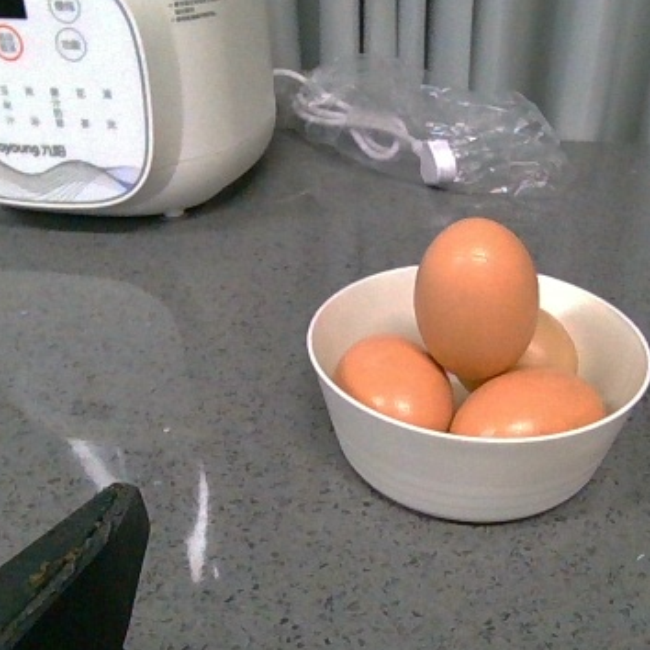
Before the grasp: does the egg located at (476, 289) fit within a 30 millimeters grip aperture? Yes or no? No.
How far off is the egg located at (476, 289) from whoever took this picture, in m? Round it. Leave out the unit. 0.23
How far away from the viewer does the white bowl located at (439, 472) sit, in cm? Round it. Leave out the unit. 22
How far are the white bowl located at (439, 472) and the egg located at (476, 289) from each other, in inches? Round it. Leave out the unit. 2
